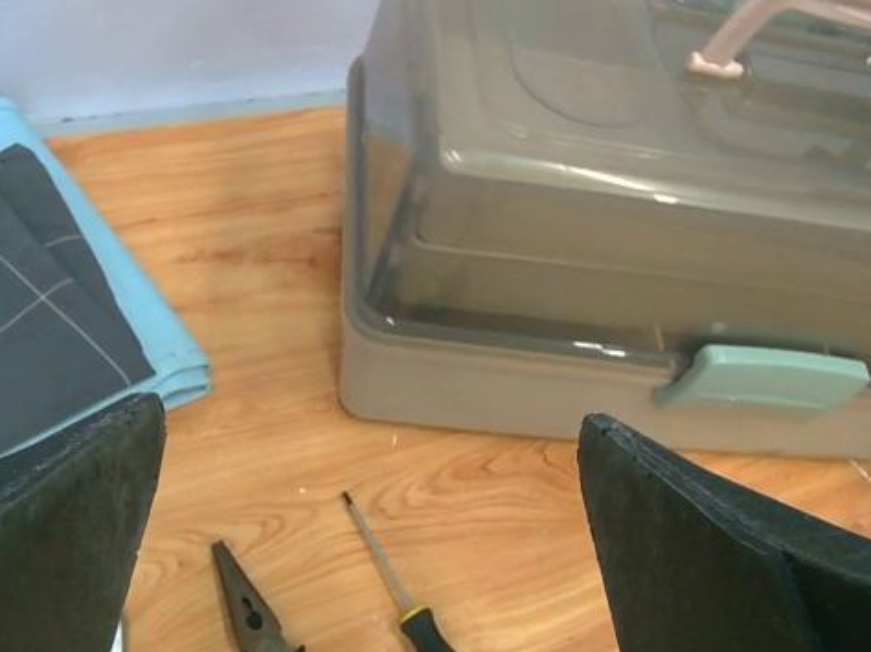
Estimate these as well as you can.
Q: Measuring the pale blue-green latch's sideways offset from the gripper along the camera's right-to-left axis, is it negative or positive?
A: Negative
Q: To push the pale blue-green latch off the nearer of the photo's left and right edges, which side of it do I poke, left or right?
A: Left
